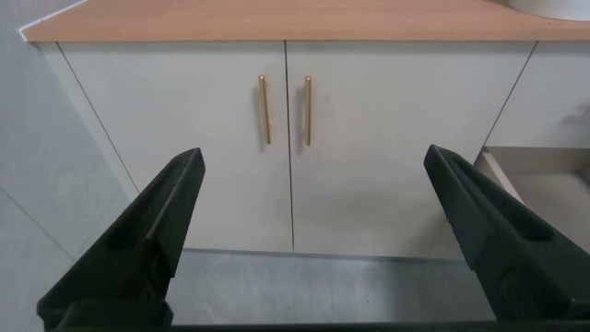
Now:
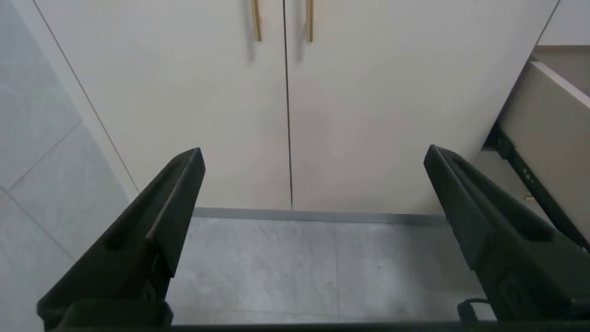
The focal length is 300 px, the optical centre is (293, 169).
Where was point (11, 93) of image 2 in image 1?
[75, 182]
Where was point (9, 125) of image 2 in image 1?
[74, 207]
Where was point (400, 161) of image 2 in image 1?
[384, 220]
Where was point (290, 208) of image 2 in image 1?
[292, 251]
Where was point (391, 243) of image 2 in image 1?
[379, 279]
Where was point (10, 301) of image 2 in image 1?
out of view
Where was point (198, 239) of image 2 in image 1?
[212, 274]
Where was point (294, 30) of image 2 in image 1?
[296, 134]
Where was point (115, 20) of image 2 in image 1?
[155, 124]
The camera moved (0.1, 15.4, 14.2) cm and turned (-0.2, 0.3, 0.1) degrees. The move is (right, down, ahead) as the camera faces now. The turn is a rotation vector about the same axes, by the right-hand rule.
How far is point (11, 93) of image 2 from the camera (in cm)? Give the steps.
In image 1: (75, 182)
Lens distortion: too large to triangulate
Depth by eye ≈ 49.7 cm
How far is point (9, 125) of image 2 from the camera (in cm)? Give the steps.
In image 1: (74, 207)
Lens distortion: too large to triangulate
Depth by eye ≈ 49.6 cm
